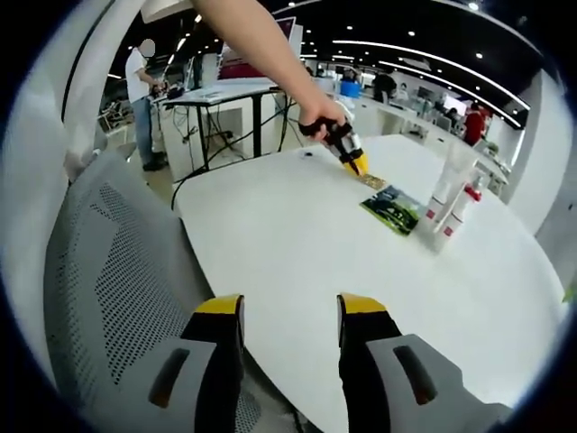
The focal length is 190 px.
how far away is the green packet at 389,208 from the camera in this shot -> around 36.8 centimeters
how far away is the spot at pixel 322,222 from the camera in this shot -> around 32.5 centimeters
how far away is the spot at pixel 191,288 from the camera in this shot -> around 20.9 centimeters
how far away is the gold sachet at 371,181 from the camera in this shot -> around 45.7 centimeters
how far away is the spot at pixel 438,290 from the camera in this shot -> around 22.5 centimeters
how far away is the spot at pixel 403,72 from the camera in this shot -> around 367.1 centimeters
